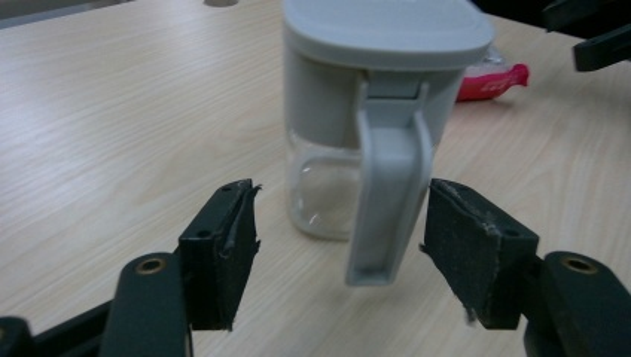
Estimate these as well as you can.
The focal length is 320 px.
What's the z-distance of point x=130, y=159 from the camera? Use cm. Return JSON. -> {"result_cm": 22.2}
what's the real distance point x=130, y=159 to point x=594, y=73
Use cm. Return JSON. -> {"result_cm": 46.8}
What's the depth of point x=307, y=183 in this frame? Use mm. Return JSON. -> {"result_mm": 213}
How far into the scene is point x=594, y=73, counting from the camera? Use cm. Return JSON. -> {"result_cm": 35.5}
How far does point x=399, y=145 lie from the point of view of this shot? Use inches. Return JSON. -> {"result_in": 4.3}
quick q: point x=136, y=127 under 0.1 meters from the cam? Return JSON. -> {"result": false}
